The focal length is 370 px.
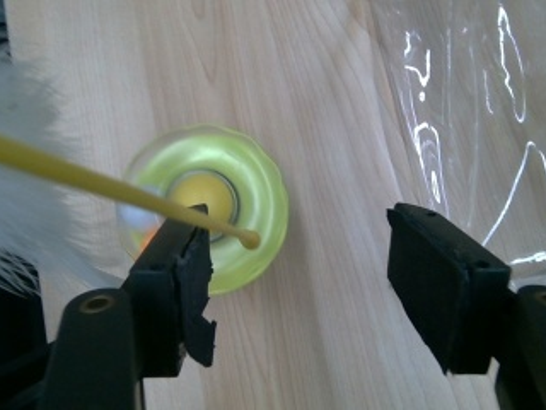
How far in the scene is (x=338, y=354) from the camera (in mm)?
231

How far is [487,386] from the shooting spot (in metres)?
0.24

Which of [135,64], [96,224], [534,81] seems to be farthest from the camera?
[534,81]

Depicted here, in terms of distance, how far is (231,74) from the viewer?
0.25m

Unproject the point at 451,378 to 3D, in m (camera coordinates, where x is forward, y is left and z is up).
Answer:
(0.236, -0.114, -0.110)

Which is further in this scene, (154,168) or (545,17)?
(545,17)

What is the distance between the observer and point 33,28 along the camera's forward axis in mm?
247

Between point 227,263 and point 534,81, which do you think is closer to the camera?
point 227,263

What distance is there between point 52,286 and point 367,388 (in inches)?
7.99

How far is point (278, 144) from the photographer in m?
0.25

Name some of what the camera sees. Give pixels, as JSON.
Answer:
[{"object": "thin yellow stick", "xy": [79, 171]}]

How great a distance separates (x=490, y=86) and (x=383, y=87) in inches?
3.25

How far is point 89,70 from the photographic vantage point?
0.806 feet

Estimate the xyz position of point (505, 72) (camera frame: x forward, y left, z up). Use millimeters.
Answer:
(276, -174, 99)

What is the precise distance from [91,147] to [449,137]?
0.24 metres

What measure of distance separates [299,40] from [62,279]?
222 millimetres

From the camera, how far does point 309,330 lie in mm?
232

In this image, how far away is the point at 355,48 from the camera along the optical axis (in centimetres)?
26.7
